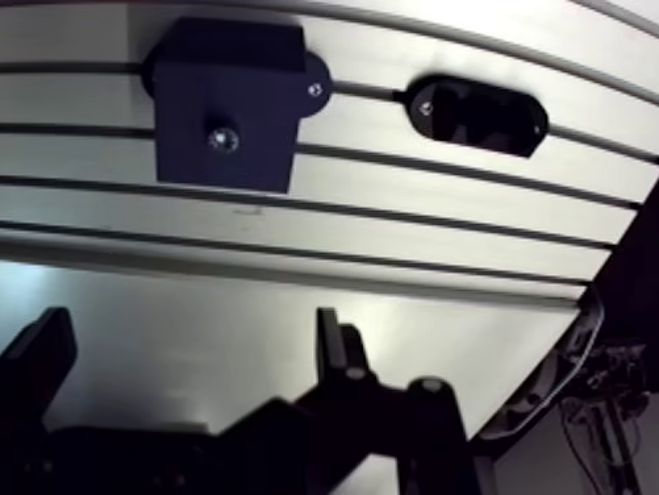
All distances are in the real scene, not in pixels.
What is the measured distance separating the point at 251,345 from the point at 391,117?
0.868 ft

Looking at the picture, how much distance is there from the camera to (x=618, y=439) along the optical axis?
2071 millimetres

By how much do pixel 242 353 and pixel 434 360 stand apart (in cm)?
19.8

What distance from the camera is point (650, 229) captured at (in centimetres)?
174.8

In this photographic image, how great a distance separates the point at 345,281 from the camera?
43.4cm

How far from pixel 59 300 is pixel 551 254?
45.6 centimetres

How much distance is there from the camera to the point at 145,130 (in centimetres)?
32.7

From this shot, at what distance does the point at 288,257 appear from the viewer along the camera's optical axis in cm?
41.6

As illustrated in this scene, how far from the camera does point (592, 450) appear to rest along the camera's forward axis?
83.63 inches

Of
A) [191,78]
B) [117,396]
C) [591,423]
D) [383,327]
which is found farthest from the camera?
[591,423]

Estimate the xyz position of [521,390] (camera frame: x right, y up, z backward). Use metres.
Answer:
(0.240, -0.173, -0.575)

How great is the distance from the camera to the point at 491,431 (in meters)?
0.636

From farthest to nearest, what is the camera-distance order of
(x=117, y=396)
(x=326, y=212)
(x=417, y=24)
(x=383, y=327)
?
(x=117, y=396), (x=383, y=327), (x=326, y=212), (x=417, y=24)

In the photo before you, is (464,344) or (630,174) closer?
(630,174)

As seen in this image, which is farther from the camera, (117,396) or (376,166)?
(117,396)

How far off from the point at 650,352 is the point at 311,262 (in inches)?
108.07

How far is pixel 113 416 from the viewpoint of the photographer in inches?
22.93

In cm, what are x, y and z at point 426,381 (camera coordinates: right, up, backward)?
(2.5, -3.3, -12.2)

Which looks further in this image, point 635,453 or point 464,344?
point 635,453

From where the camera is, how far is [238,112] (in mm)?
243

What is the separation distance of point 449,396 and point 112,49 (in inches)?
11.03

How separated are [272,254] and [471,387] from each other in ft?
0.978

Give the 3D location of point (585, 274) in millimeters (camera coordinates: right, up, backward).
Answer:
(251, -25, -447)
